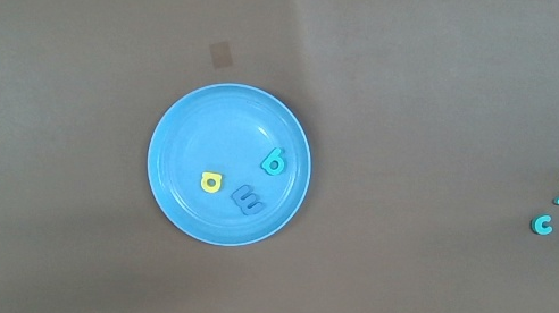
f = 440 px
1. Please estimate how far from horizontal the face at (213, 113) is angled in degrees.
11
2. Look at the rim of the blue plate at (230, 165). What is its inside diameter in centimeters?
18.6
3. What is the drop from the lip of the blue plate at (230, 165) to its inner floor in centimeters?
1.8
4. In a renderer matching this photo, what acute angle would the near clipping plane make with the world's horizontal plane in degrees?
5
